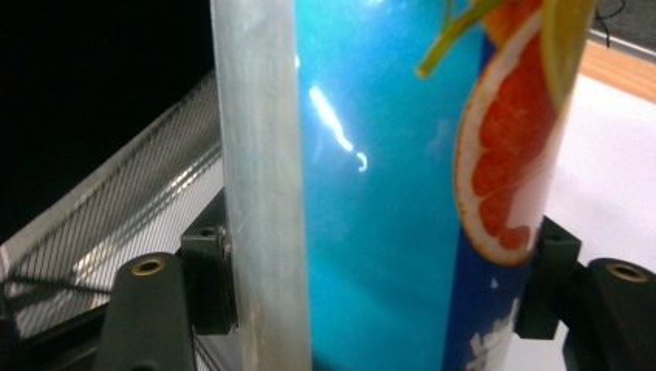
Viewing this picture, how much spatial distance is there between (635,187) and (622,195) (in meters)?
0.01

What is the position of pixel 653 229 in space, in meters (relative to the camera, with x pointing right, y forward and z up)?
(0.251, 0.257, -0.034)

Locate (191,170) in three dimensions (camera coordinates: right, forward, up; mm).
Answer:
(-153, 377, 16)

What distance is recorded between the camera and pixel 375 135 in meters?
0.04

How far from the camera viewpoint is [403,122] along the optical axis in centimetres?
4.3

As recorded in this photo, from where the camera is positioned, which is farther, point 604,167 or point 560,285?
point 604,167

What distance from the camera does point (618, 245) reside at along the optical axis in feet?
0.85

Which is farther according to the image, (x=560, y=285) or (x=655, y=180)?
(x=655, y=180)

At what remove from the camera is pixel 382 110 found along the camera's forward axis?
42 mm

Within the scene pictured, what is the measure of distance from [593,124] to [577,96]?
0.03 metres

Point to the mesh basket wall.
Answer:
(116, 215)

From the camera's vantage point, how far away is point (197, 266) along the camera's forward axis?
0.228 ft

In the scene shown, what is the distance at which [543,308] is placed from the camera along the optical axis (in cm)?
7.7

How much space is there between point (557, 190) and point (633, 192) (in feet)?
0.17

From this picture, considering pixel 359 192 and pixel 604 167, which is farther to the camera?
pixel 604 167

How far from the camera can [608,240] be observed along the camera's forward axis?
0.26 m

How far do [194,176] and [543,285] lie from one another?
36.3 centimetres

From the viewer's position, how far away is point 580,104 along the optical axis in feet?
1.03
